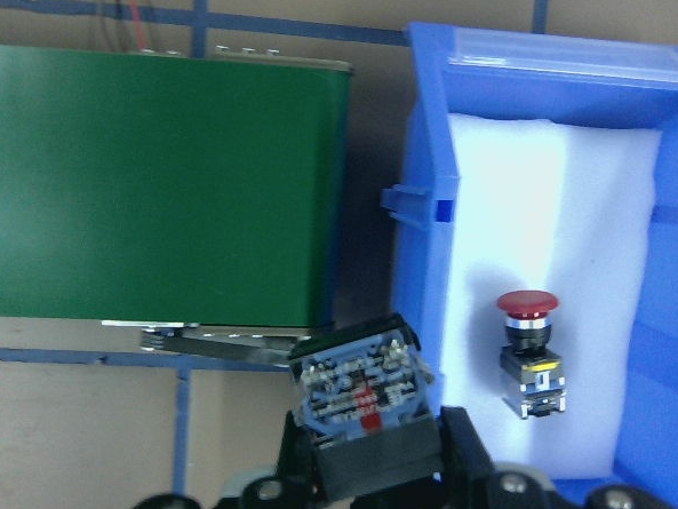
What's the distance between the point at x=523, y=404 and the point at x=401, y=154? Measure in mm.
187
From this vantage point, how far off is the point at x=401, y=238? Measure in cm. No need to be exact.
36
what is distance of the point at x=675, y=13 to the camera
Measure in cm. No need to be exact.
38
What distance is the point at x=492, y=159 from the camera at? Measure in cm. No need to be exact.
36
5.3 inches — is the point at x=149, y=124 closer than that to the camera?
No
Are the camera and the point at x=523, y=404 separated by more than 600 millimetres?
No
